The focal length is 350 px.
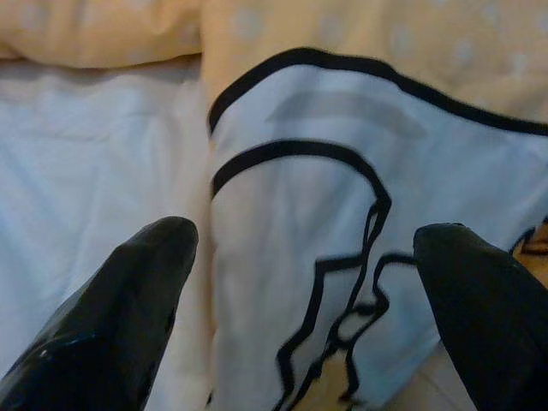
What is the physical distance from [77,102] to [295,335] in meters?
0.153

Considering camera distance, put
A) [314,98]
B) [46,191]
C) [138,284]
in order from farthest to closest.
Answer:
[46,191] > [314,98] > [138,284]

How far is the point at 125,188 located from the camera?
153mm

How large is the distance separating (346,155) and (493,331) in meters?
0.079

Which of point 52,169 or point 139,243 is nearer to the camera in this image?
point 139,243

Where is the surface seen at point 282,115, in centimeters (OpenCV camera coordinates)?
(0.2, -3.2, 12.1)

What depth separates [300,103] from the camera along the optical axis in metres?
0.122

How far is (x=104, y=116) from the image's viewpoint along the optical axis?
16.8cm

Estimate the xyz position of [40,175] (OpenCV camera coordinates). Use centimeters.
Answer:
(-10.6, -1.4, 15.3)

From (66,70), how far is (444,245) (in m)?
0.199

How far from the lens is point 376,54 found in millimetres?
128

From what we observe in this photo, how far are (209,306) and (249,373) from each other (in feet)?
0.095

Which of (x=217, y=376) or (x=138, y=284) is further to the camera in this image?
(x=217, y=376)

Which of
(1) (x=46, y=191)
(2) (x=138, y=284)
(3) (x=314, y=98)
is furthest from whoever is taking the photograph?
(1) (x=46, y=191)

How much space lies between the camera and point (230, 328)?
5.00 inches

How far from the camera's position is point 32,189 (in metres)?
0.149

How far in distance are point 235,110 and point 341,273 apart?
7.4cm

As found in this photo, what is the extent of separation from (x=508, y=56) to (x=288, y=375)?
162 millimetres

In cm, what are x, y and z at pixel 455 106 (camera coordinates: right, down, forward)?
(7.6, -4.2, 14.6)

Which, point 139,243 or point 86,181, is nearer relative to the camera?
point 139,243

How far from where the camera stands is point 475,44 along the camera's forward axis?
14.1 centimetres

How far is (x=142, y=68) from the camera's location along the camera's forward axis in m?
0.178

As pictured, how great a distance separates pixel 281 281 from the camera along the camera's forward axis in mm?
124
